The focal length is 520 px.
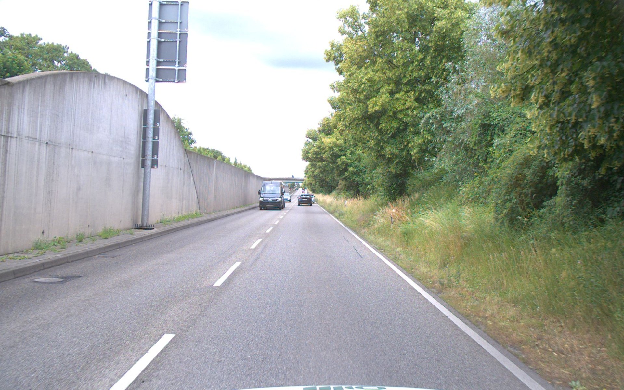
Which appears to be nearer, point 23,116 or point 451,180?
point 23,116

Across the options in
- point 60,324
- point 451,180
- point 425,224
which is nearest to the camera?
point 60,324

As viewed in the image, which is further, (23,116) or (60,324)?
(23,116)

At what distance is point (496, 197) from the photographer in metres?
10.5

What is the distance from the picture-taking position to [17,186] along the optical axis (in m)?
10.8

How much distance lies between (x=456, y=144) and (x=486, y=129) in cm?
189

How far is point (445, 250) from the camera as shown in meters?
11.4

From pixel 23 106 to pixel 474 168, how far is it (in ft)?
40.8

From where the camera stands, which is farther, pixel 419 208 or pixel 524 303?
pixel 419 208

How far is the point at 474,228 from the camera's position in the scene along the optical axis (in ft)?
36.1

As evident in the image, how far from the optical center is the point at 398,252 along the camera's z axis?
542 inches

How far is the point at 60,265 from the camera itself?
10.5m

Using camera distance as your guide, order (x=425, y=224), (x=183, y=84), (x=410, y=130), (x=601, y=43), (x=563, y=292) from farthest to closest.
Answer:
(x=410, y=130) → (x=183, y=84) → (x=425, y=224) → (x=563, y=292) → (x=601, y=43)

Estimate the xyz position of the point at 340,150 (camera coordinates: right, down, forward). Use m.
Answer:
(1.82, -3.02, 40.72)

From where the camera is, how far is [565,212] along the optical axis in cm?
854

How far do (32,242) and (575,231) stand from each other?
426 inches

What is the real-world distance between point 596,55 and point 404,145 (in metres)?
16.8

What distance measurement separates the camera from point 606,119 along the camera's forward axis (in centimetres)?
509

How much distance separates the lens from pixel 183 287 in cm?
857

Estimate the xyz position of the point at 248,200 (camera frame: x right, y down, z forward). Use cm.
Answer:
(-693, 86, 5279)

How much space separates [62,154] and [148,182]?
583 centimetres

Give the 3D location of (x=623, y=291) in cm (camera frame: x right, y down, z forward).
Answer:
(340, 105, 583)

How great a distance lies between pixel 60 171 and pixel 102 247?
2003 millimetres
